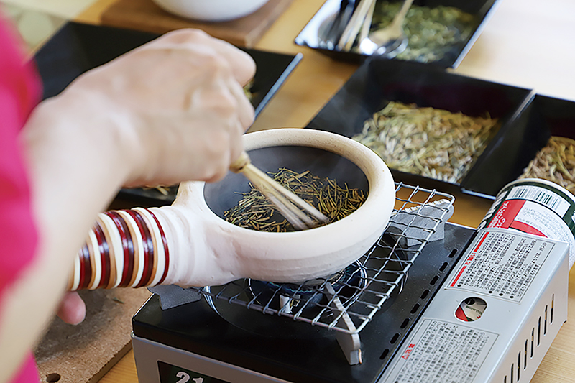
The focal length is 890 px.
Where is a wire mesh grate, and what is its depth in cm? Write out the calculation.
Pixel: (355, 279)
Opposite edges: (208, 299), (452, 204)
Span in pixels = √((452 − 208)² + (299 − 204)²) = 262 px
Physical span ≈ 18.7 cm
Depth = focal length × physical span ÷ span in pixels = 890 × 18.7 ÷ 262 = 63.5 cm
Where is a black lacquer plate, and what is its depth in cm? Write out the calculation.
Pixel: (118, 42)
Opposite edges: (34, 57), (276, 91)
Span in pixels = √((276 − 34)² + (91 − 57)²) = 244 px
Physical span ≈ 30.4 cm
Depth = focal length × physical span ÷ span in pixels = 890 × 30.4 ÷ 244 = 110.9 cm
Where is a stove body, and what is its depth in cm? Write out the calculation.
Pixel: (391, 331)
Opposite edges: (136, 360), (563, 295)
Span in pixels = √((563 − 136)² + (360 − 295)²) = 432 px
Physical span ≈ 30.0 cm
Depth = focal length × physical span ÷ span in pixels = 890 × 30.0 ÷ 432 = 61.8 cm
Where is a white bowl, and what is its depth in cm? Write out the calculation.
Pixel: (300, 243)
Opposite edges: (197, 260), (393, 187)
Span in pixels = √((393 − 197)² + (260 − 187)²) = 209 px
Physical span ≈ 13.5 cm
Depth = focal length × physical span ÷ span in pixels = 890 × 13.5 ÷ 209 = 57.5 cm
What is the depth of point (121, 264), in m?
0.56
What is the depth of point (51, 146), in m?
0.44
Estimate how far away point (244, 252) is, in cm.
57.0
